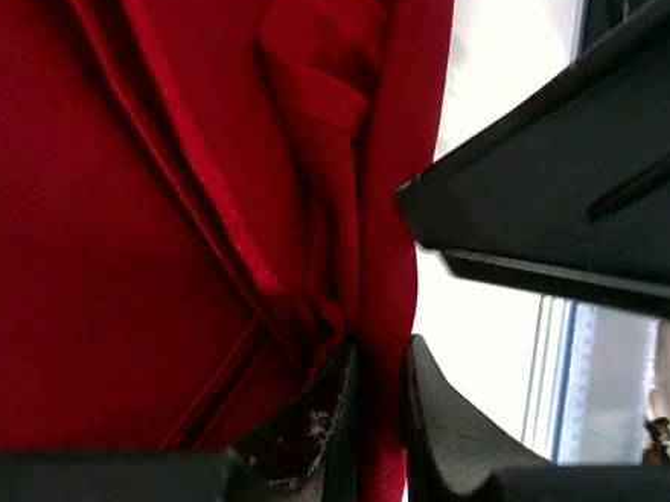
> What is the distance between the napkin at (x=116, y=210) and the point at (x=465, y=443), measured point to point?
0.072 m
> Which of the two, the point at (x=503, y=58) or the napkin at (x=116, y=210), is further from the camera?
the point at (x=503, y=58)
> The point at (x=296, y=335) is how far from the camera?
0.141 m
